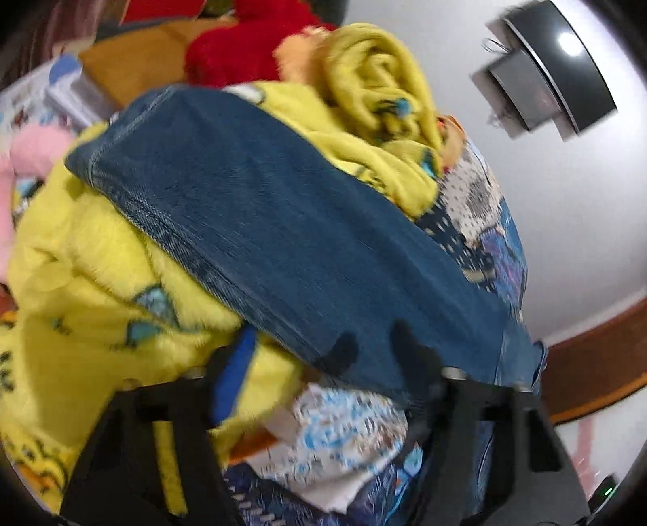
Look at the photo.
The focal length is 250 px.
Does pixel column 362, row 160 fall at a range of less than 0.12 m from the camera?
no
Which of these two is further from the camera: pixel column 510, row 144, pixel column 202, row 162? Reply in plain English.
Of pixel column 510, row 144 and pixel column 202, row 162, the camera is farther from pixel column 510, row 144.
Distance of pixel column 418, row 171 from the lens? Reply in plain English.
From the look of it, pixel column 418, row 171 is 0.243 m from the camera.
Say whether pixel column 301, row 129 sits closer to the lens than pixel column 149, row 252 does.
no
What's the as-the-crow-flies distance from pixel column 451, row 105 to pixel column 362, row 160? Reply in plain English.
Taking depth into account, pixel column 451, row 105 and pixel column 362, row 160 are 1.308 m apart.
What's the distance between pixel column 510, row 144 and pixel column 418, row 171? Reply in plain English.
In the real scene, pixel column 510, row 144 and pixel column 418, row 171 are separated by 1.348 m, point to point.
